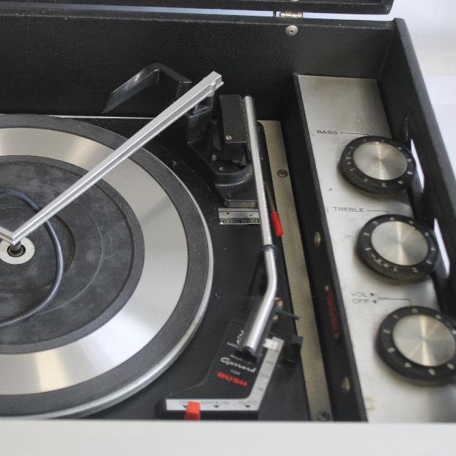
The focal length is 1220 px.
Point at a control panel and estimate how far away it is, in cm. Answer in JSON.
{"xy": [381, 256], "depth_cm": 79.4}
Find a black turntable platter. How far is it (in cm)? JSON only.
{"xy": [100, 244], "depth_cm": 82.4}
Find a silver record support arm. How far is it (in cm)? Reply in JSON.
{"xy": [100, 166], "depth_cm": 82.3}
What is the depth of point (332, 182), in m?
0.847
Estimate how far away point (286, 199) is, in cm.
89.2
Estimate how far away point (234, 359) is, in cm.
77.8
